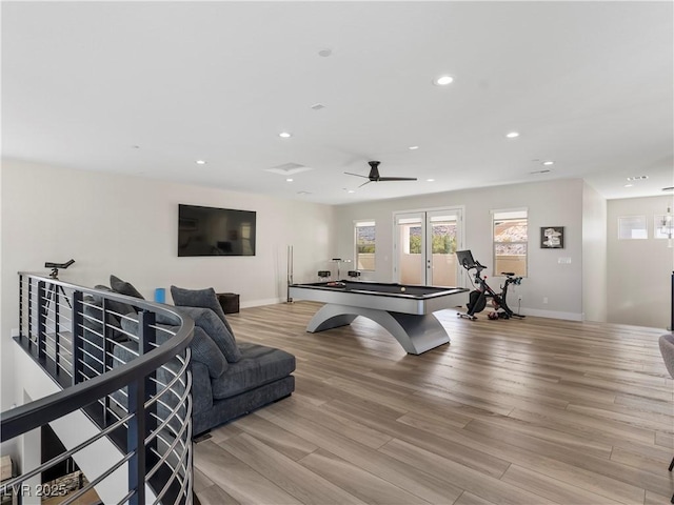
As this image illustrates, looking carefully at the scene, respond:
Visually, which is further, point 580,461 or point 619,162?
point 619,162

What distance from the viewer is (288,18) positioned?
2.21m

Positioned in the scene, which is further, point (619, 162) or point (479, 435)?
point (619, 162)

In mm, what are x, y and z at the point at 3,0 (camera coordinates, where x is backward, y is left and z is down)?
(-2041, 1856, -1404)

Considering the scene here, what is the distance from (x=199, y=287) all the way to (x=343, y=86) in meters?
5.93

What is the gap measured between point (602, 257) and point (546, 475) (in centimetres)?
889

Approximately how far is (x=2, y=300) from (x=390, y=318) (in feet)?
18.9

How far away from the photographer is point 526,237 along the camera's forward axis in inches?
306

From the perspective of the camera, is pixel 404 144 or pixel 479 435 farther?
pixel 404 144

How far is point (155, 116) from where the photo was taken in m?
3.79

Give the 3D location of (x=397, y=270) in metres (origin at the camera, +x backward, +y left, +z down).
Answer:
(-9.77, -1.61, 0.49)

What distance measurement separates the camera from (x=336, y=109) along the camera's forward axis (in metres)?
3.63

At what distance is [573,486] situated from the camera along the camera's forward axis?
211 cm

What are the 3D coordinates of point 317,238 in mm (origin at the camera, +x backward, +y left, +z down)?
(-10664, 567, -414)

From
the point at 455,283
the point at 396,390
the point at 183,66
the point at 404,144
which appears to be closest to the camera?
the point at 183,66

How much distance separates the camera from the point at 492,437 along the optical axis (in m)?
2.66

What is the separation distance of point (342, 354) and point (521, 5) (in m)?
3.94

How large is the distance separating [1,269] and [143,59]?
4.81 metres

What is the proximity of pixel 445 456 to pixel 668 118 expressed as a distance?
13.5ft

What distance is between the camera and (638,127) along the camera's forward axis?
412 centimetres

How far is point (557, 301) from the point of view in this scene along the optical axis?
288 inches

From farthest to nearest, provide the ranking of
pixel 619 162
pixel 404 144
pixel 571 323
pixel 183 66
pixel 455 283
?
pixel 455 283 → pixel 571 323 → pixel 619 162 → pixel 404 144 → pixel 183 66

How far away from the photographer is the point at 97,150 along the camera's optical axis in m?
5.03
